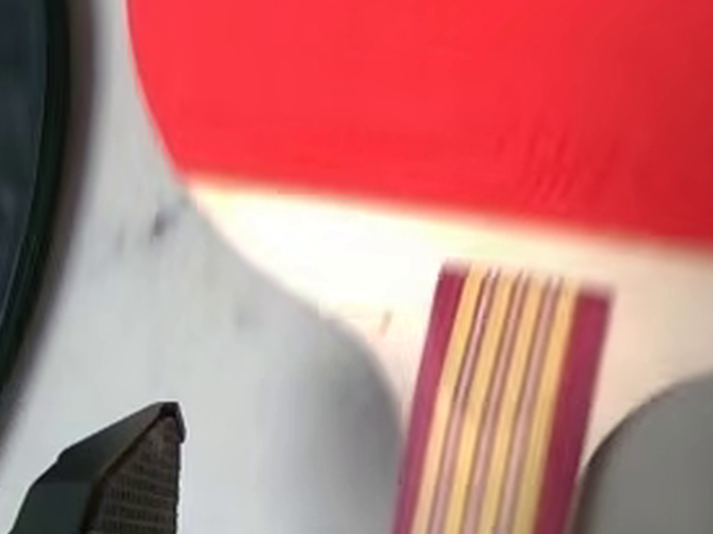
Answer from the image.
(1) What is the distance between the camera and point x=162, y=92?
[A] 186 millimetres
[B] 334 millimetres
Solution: [A] 186 millimetres
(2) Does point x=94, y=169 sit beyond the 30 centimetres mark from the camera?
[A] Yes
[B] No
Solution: [B] No
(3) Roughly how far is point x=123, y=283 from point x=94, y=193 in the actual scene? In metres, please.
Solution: 0.018 metres
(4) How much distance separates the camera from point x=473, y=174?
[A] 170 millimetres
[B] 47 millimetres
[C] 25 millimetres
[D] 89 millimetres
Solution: [A] 170 millimetres
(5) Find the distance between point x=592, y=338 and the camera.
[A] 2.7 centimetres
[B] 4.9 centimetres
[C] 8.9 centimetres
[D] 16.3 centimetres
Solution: [D] 16.3 centimetres
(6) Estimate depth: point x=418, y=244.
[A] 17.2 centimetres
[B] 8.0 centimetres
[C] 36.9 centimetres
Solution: [A] 17.2 centimetres
